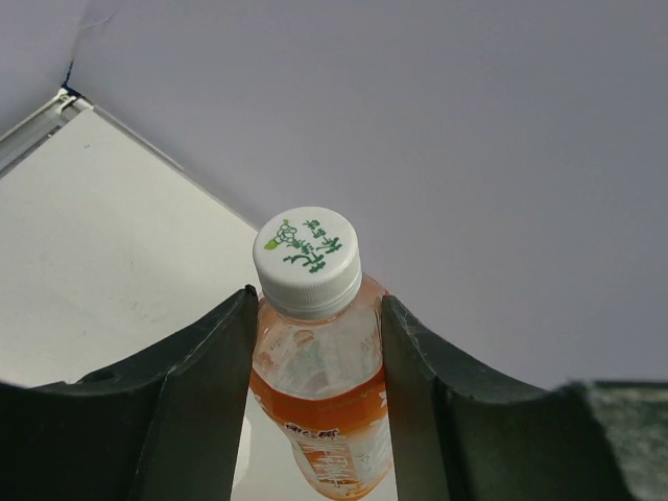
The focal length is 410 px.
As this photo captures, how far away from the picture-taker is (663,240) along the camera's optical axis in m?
0.590

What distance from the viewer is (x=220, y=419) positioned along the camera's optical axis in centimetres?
10.1

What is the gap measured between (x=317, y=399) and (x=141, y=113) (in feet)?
2.184

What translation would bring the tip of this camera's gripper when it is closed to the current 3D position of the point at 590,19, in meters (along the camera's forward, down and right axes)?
(0.264, -0.258, 0.269)

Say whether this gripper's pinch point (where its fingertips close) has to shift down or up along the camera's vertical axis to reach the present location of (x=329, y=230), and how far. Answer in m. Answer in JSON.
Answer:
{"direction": "up", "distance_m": 0.025}

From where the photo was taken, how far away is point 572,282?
0.702m

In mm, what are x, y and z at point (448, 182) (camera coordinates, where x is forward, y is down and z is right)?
(612, -109, 174)

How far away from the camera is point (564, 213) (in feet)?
1.975

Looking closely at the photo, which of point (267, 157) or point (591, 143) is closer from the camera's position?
point (591, 143)

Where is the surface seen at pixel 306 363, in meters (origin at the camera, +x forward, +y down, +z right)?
(0.139, 0.037, -0.009)

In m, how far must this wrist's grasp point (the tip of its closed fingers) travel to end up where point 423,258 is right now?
0.625

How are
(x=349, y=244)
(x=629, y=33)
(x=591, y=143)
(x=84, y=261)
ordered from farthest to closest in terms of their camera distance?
(x=84, y=261), (x=591, y=143), (x=629, y=33), (x=349, y=244)

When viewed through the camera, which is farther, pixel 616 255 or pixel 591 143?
pixel 616 255

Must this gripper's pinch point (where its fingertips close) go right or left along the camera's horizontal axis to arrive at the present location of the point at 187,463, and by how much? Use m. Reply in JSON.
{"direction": "left", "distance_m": 0.023}

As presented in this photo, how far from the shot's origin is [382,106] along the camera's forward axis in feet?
1.803

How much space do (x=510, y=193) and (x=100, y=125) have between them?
0.645 metres

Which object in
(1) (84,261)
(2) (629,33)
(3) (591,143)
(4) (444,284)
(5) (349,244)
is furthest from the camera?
(4) (444,284)

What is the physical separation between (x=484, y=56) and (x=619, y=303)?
0.514 m

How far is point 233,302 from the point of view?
130 mm

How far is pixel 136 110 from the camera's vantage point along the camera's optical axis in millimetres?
657

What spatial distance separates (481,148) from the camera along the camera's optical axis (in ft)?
1.829

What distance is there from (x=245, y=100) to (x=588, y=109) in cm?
44.7

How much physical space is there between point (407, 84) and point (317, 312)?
464 millimetres

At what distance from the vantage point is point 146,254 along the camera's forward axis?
61.7cm

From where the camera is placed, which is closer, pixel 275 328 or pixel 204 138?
pixel 275 328

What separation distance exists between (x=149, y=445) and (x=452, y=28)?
51.1cm

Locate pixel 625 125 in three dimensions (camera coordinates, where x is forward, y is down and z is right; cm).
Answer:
(48.2, -15.4, 34.9)
